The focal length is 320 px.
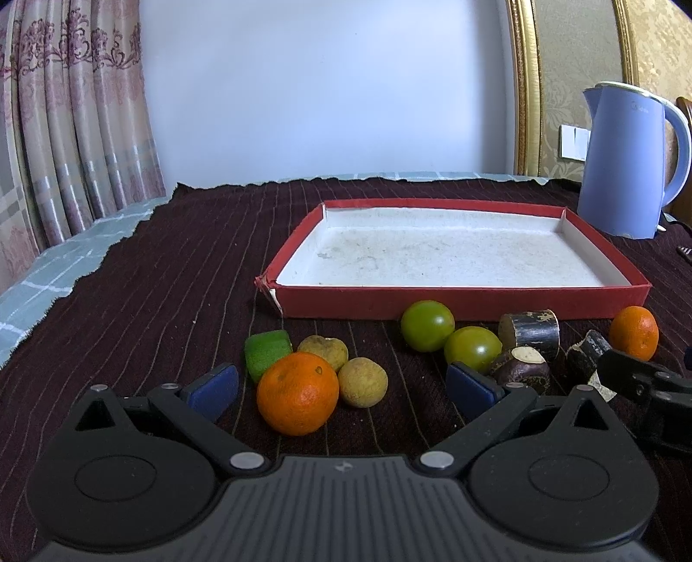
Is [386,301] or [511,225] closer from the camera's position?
[386,301]

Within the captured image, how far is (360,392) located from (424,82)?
89.0 cm

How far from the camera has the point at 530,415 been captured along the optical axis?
0.250 ft

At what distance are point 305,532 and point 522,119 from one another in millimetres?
892

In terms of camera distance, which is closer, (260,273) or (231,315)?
(231,315)

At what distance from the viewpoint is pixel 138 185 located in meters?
1.02

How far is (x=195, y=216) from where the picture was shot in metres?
0.52

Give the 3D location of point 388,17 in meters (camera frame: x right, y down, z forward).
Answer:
(0.126, -0.754, 0.663)

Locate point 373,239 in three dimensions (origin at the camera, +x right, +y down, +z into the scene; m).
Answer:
(0.034, -0.053, 0.355)

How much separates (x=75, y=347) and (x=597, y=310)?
17.84 inches

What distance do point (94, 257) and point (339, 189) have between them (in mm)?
454

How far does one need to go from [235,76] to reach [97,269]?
31.14 inches

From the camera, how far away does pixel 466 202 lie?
35.6cm

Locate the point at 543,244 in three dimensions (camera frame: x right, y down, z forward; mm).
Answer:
(228, -49, 317)

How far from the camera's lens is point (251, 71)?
81.6 centimetres

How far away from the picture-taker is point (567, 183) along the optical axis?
0.53 m

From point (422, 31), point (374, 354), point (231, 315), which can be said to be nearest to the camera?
point (374, 354)

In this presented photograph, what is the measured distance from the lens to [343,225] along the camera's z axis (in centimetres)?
38.7

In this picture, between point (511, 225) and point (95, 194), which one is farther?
point (95, 194)

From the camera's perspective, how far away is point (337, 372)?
0.18m

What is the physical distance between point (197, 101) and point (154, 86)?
0.23 metres

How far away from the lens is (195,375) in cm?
19.6

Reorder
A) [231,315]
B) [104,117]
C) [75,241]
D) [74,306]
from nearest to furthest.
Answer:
[231,315] < [74,306] < [75,241] < [104,117]
